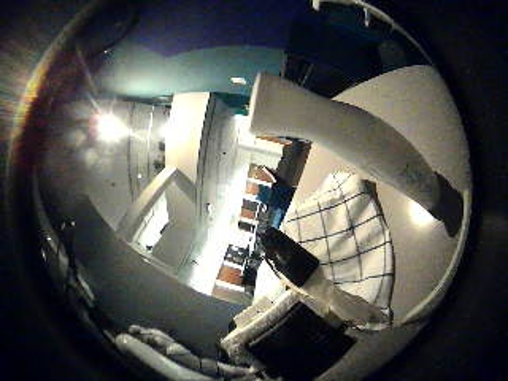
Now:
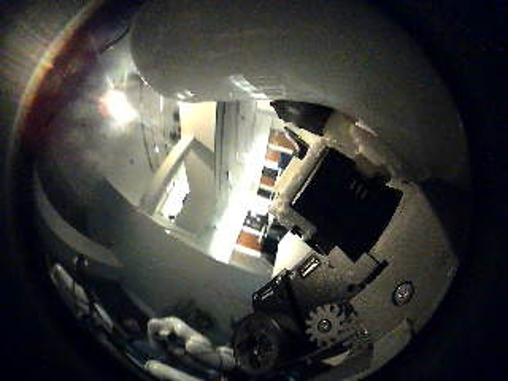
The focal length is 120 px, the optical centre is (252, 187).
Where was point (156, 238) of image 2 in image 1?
[133, 266]
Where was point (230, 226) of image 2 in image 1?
[211, 260]
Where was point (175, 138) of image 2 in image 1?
[158, 167]
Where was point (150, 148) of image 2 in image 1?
[133, 173]
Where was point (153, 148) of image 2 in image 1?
[136, 173]
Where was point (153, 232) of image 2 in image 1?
[130, 259]
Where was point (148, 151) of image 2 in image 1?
[131, 176]
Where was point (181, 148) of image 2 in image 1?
[164, 177]
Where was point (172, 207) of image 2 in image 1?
[149, 237]
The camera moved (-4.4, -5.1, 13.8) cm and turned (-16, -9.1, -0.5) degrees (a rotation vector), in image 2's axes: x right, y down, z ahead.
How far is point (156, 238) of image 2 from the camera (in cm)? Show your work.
Same point in image 1: (133, 266)
Lens distortion: too large to triangulate
Estimated depth ≈ 205.7 cm
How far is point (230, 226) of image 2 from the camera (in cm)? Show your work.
Same point in image 1: (211, 260)
Lens distortion: too large to triangulate
Estimated depth ≈ 536.5 cm
